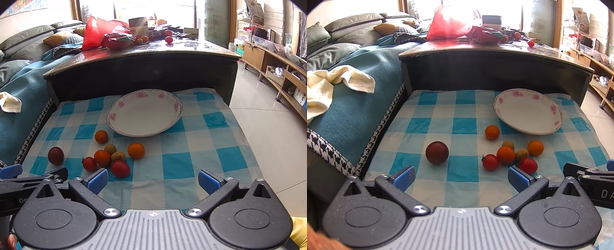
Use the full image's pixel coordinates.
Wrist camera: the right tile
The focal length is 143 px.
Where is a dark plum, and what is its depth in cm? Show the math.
Pixel: (437, 153)
Edges: (425, 156), (448, 149)
Size in the image = √((448 − 425)² + (156 − 149)²) = 24 px
True size ≈ 4.3 cm
Distance = focal length × true size ÷ size in the image = 143 × 4.3 ÷ 24 = 25.6 cm
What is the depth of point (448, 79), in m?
0.40
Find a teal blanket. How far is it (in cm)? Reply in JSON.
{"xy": [357, 107], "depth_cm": 22.5}
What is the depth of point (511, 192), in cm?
21.2
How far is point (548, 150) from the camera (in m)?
0.26
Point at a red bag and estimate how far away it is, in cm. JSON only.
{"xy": [449, 23], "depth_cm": 53.7}
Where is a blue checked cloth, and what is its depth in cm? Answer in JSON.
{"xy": [460, 178], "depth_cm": 23.8}
